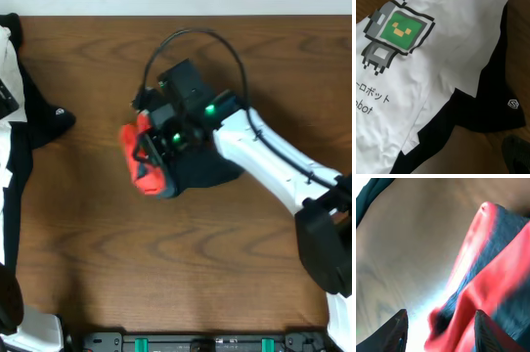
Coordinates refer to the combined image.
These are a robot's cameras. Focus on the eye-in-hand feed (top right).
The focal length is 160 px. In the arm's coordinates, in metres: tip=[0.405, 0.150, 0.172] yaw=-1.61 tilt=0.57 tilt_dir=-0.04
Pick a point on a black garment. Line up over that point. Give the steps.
Black garment: pixel (485, 111)
Where the gripper would land: (428, 119)
Offset right in the picture ≈ 0.093 m
Offset up in the picture ≈ 0.014 m
Picture right, in the arm's axes = (cos(yaw), sin(yaw)) = (cos(-1.61), sin(-1.61)) = (-0.039, -0.999)
Picture up, in the arm's axes = (-sin(yaw), cos(yaw)) = (0.999, -0.039)
Move = offset right · picture right + offset up · picture up = 0.093 · (-0.039, -0.999) + 0.014 · (0.999, -0.039) = (0.010, -0.093) m
Target = tip + move = (0.405, 0.150) + (0.010, -0.093) = (0.415, 0.057) m
Distance to move = √(0.010² + (-0.093)²) = 0.094 m
Lined up before moving (within 0.02 m)? 0.094 ≥ 0.02, so no
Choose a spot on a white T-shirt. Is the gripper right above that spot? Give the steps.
White T-shirt: pixel (369, 101)
Where the gripper would land: (428, 119)
Offset right in the picture ≈ -0.097 m
Offset up in the picture ≈ 0.028 m
Picture right, in the arm's axes = (cos(yaw), sin(yaw)) = (cos(-1.61), sin(-1.61)) = (-0.039, -0.999)
Picture up, in the arm's axes = (-sin(yaw), cos(yaw)) = (0.999, -0.039)
Move = offset right · picture right + offset up · picture up = -0.097 · (-0.039, -0.999) + 0.028 · (0.999, -0.039) = (0.032, 0.096) m
Target = tip + move = (0.405, 0.150) + (0.032, 0.096) = (0.437, 0.246) m
Distance to move = √(0.032² + 0.096²) = 0.101 m
Lined up (within 0.02 m)? 0.101 ≥ 0.02, so no
